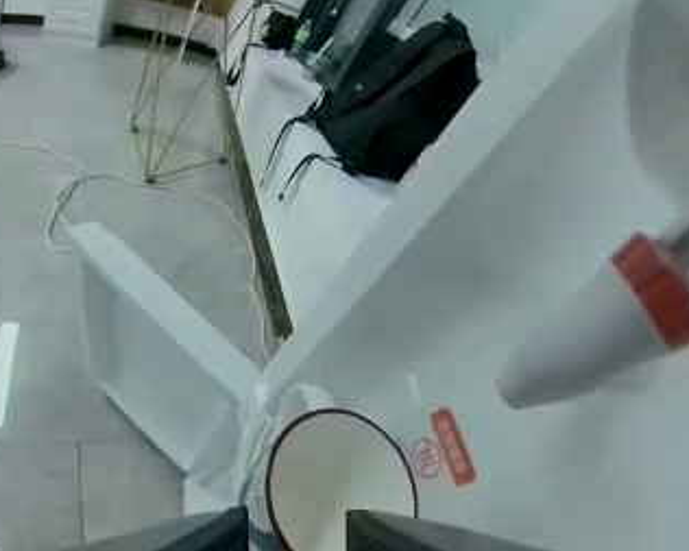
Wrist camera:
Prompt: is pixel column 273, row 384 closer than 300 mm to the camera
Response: Yes

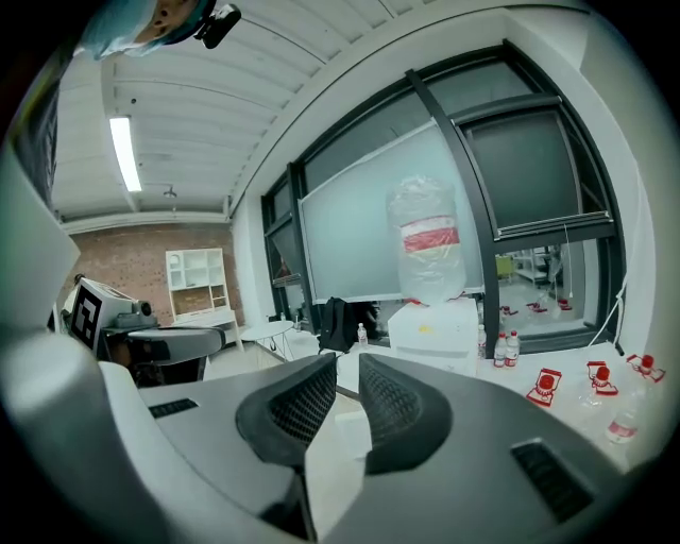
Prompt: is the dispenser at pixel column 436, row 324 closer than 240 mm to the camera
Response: No

